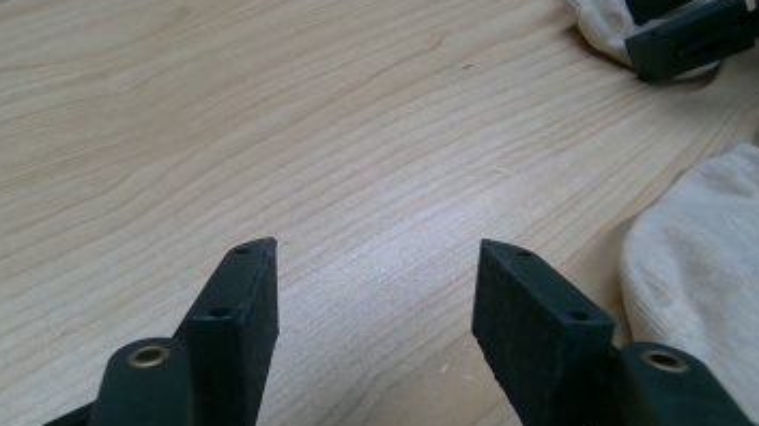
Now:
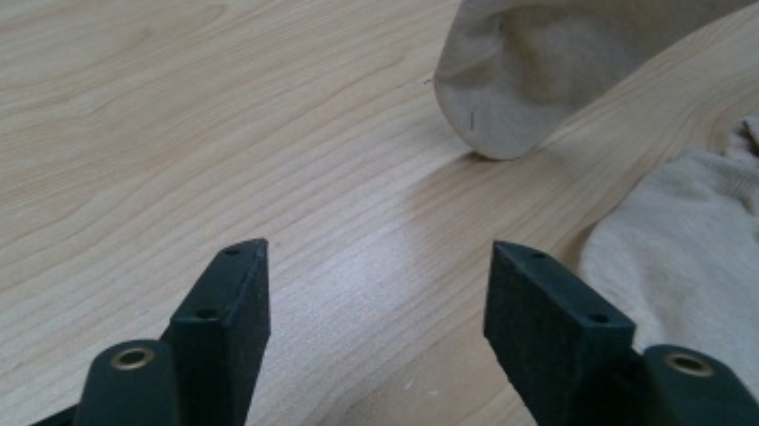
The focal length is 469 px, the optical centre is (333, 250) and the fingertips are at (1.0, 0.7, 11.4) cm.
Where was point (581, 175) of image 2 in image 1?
[621, 167]
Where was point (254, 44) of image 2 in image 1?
[291, 25]
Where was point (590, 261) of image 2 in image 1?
[631, 253]
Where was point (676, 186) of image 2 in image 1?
[720, 180]
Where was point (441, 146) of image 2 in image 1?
[480, 133]
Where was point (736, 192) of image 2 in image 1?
out of view
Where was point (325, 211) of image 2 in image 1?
[363, 194]
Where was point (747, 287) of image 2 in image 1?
out of view
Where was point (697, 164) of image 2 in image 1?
[744, 159]
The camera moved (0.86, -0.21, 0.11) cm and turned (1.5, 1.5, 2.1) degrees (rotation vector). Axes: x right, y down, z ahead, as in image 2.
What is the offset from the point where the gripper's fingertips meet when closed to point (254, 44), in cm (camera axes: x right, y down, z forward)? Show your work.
Match in image 1: (291, 25)
Lens distortion: small
Without the rotation = (291, 25) rotated by (-1.5, -1.5, -2.1) degrees = (271, 41)
Shift in x = 271 - 254 = 17 px
Pixels from centre = 271 - 333 = -62 px
Depth = (focal length * move right - pixels from centre * move ahead) / shift = (469 * 0.86 - (-62) * 0.11) / 17 = (403.34 - (-6.82)) / 17 = 410.16 / 17 = 24.1 cm
Right of the camera = (x - centre x) * depth / focal length = (254 - 333) * 24.1 / 469 = -4.1 cm
Down from the camera = (y - centre y) * depth / focal length = (44 - 250) * 24.1 / 469 = -10.6 cm
Offset = (right, down, depth) - fingertips = (-4.1, -10.6, 24.1) - (1.0, 0.7, 11.4) = (-5.1, -11.3, 12.7) cm
Between the fingers? no
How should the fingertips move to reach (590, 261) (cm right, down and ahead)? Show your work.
Match in image 1: (631, 253)
Lens distortion: small
Without the rotation = (631, 253) rotated by (-1.5, -1.5, -2.1) degrees = (614, 255)
Shift in x = 614 - 590 = 24 px
Pixels from centre = 614 - 333 = 281 px
Depth = (focal length * move right - pixels from centre * move ahead) / shift = (469 * 0.86 - 281 * 0.11) / 24 = (403.34 - 30.91) / 24 = 372.43 / 24 = 15.5 cm
Right of the camera = (x - centre x) * depth / focal length = (590 - 333) * 15.5 / 469 = 8.5 cm
Down from the camera = (y - centre y) * depth / focal length = (261 - 250) * 15.5 / 469 = 0.4 cm
Offset = (right, down, depth) - fingertips = (8.5, 0.4, 15.5) - (1.0, 0.7, 11.4) = (7.5, -0.3, 4.1) cm
Between the fingers? no
